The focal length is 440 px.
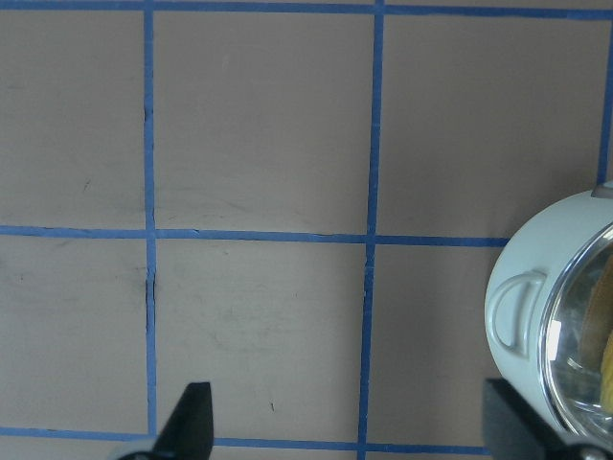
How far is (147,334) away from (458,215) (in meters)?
0.366

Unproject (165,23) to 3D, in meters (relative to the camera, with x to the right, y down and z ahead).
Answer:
(-0.152, -0.215, 0.462)

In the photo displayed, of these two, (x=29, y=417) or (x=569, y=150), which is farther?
(x=29, y=417)

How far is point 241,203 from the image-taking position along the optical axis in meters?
0.478

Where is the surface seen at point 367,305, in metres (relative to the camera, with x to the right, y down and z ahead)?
(0.062, 0.083, 0.486)

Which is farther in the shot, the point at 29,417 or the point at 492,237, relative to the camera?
the point at 29,417

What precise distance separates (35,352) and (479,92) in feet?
1.850

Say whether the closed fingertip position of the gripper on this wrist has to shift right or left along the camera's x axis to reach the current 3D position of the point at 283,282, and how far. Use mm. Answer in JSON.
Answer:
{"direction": "left", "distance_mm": 42}

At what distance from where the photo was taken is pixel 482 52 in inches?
17.97

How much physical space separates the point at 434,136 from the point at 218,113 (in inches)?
9.00

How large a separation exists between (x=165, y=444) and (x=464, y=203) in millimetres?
421

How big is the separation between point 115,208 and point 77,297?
0.361ft

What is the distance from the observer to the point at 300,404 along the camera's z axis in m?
0.498

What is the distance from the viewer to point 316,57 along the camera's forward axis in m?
0.461

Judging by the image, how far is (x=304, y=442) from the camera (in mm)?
503

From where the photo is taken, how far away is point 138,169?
478 millimetres

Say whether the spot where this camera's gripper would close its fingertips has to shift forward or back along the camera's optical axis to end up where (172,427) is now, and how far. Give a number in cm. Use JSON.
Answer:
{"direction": "back", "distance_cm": 4.4}

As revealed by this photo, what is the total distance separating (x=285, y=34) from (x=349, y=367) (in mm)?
363

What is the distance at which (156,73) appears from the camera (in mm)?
467

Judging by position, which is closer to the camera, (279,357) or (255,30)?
(255,30)

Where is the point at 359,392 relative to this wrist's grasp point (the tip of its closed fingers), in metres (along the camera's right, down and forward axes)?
(0.043, 0.124, 0.335)

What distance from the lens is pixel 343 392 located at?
1.626 ft

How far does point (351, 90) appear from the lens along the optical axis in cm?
46.4

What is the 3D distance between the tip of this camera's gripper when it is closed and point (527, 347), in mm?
260

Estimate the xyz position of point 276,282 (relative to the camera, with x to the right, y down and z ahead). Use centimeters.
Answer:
(-3.8, 5.8, 48.5)
